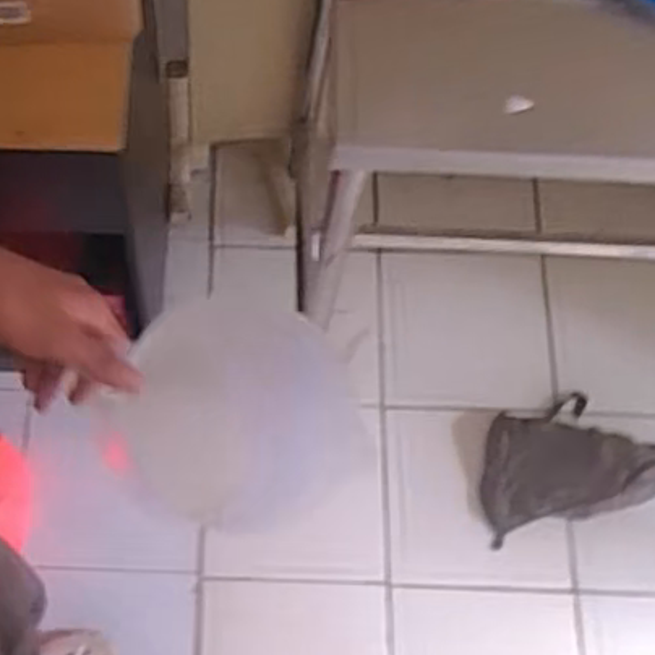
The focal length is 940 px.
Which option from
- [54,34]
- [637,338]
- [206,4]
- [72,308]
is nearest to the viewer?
[72,308]

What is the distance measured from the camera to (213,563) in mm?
1530

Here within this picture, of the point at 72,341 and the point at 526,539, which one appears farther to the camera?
the point at 526,539

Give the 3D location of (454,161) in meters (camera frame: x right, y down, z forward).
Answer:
(0.114, -0.152, 0.894)

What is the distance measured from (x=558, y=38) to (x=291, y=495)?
0.91m

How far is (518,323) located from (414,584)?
19.26 inches

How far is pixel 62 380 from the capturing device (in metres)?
0.64

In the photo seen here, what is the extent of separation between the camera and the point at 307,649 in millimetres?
1499

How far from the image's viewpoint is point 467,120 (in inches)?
35.49

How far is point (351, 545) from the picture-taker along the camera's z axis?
1.57 m

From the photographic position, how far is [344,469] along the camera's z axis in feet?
5.33

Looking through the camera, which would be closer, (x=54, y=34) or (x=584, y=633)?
(x=54, y=34)

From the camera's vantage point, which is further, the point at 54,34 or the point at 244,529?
the point at 244,529

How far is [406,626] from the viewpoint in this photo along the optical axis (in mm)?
1525

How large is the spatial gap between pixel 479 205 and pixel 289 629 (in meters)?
0.74

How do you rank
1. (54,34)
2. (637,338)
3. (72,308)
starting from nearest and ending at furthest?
(72,308)
(54,34)
(637,338)

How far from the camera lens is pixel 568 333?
5.579 ft

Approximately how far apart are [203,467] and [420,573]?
15.86 inches

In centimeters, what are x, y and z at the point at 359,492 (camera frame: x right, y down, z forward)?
(5.0, 28.0, 161.0)

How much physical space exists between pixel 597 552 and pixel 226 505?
610mm

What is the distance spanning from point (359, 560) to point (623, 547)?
16.88 inches

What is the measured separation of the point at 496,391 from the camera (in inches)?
65.39

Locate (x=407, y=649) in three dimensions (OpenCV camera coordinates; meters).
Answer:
(0.125, 0.514, 1.512)
